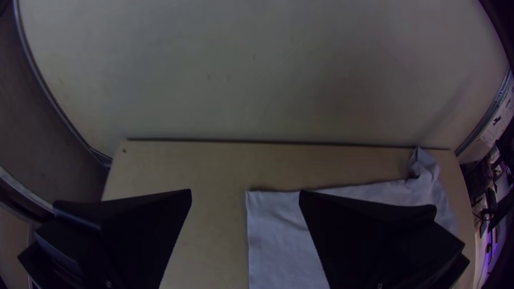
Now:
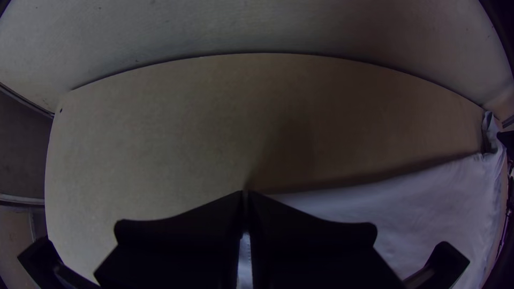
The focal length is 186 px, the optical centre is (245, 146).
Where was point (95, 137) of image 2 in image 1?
[164, 173]
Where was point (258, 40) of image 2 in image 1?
[250, 137]
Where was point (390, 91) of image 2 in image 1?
[314, 157]
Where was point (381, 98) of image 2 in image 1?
[308, 161]
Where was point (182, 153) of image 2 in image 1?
[218, 184]
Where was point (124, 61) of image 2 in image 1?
[178, 135]
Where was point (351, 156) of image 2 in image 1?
[290, 186]
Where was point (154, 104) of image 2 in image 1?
[203, 162]
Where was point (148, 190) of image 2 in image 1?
[201, 199]
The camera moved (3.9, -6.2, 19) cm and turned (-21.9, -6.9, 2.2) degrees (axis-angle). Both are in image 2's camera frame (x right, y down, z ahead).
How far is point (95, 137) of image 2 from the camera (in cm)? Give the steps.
Same point in image 1: (164, 173)
Lens distortion: too large to triangulate
Estimated depth ≈ 14.0 cm
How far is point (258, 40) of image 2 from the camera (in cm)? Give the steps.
Same point in image 1: (250, 137)
Lens distortion: too large to triangulate
Estimated depth ≈ 15.4 cm
